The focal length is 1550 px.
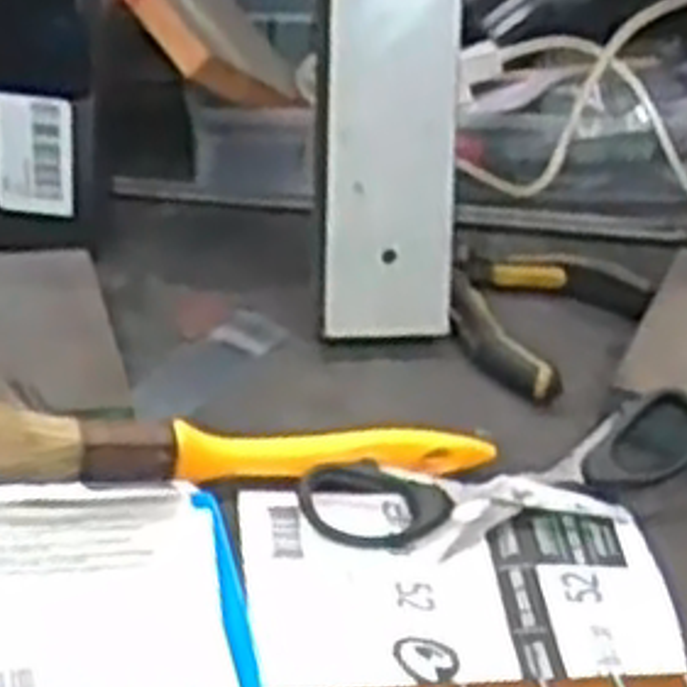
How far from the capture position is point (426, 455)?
0.56 metres

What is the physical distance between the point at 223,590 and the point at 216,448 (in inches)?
2.65

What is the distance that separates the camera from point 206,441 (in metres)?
0.53

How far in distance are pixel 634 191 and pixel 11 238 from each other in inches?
11.34

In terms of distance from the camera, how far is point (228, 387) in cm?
59.1

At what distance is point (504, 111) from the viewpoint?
0.70 meters

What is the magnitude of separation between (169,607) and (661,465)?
0.670 ft

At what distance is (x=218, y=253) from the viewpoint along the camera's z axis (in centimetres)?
67.9

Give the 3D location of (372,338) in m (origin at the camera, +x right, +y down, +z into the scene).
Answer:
(0.011, -0.001, 0.621)

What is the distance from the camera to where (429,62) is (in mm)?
600

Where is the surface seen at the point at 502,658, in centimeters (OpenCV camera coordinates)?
(5.1, 10.2, 49.3)

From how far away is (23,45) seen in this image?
23.59 inches

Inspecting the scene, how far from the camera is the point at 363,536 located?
0.53 meters

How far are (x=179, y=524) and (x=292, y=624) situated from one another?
4.9 cm

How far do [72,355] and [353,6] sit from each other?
0.17 m

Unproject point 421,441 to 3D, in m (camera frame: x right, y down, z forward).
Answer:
(0.028, 0.035, 0.556)

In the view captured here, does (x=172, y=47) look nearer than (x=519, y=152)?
Yes

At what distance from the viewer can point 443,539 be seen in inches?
21.11

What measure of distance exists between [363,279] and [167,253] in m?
0.11
